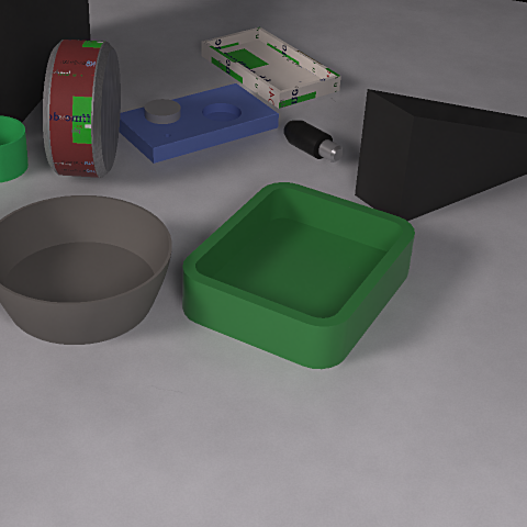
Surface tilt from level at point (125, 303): 78°
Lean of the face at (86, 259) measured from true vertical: 90°
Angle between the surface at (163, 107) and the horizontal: 0°
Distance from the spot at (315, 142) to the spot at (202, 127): 3.1 in
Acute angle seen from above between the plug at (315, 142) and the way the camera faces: 44°
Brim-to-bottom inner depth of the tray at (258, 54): 0.4 in
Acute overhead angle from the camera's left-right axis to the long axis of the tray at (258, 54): 55°
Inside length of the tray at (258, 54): 3.9 in
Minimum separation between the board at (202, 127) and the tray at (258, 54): 0.6 in
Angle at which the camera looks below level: 36°
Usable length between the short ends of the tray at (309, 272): 4.0 in
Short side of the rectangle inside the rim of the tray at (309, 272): 3.2 in
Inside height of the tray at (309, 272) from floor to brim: 0.8 in
